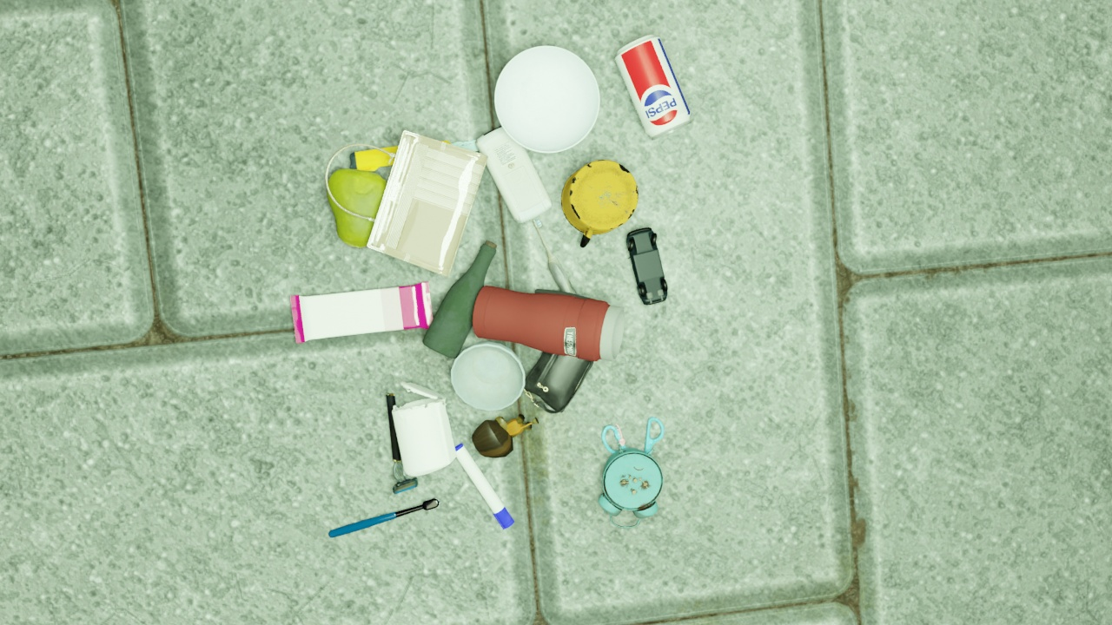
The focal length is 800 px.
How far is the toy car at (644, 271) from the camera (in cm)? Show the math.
Edge pixels: (639, 228), (655, 303)
Actual size across the view ≈ 11.2 cm
Size in pixels = √((655 − 639)² + (303 − 228)²) = 77 px
Depth = focal length × actual size / size in pixels = 800 × 11.2 / 77 = 116.4 cm
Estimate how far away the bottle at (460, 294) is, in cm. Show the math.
Edge pixels: (491, 241), (437, 353)
Actual size across the view ≈ 17.7 cm
Size in pixels = √((491 − 437)² + (353 − 241)²) = 124 px
Depth = focal length × actual size / size in pixels = 800 × 17.7 / 124 = 114.2 cm
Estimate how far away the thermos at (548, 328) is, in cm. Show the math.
Edge pixels: (473, 308), (622, 336)
Actual size across the view ≈ 21.3 cm
Size in pixels = √((622 − 473)² + (336 − 308)²) = 152 px
Depth = focal length × actual size / size in pixels = 800 × 21.3 / 152 = 112.1 cm
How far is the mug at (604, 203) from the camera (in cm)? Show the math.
Edge pixels: (565, 217), (633, 176)
Actual size across the view ≈ 11.2 cm
Size in pixels = √((633 − 565)² + (217 − 176)²) = 79 px
Depth = focal length × actual size / size in pixels = 800 × 11.2 / 79 = 113.4 cm
